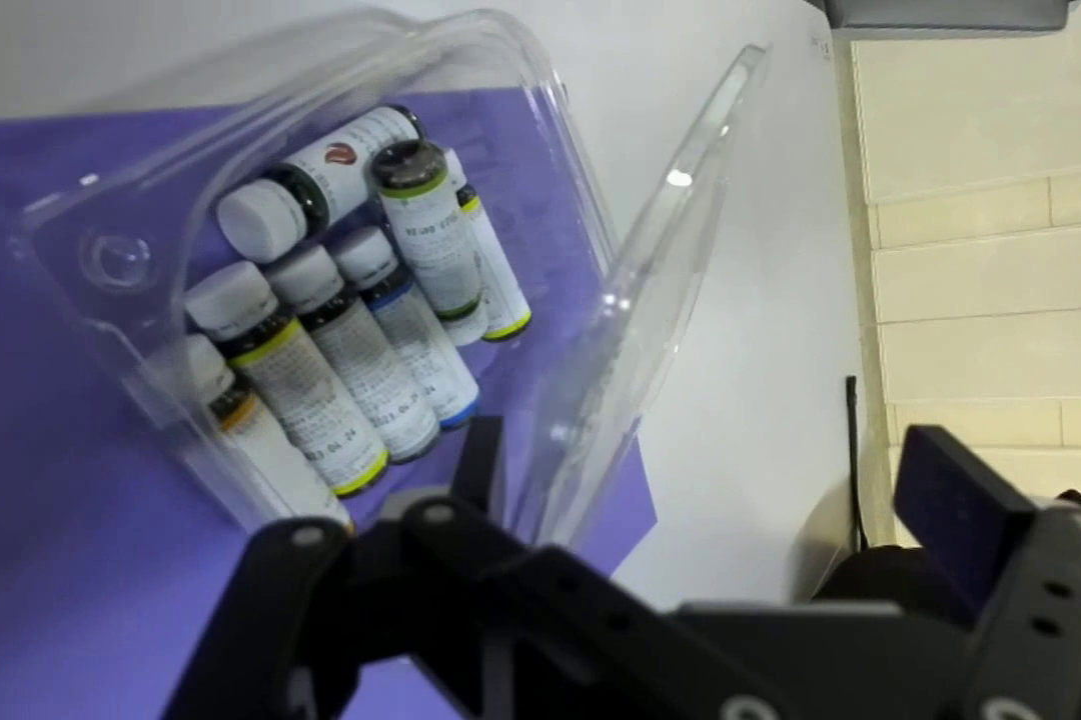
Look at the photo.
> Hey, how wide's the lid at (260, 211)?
0.9 inches.
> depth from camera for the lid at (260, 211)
8.2 inches.
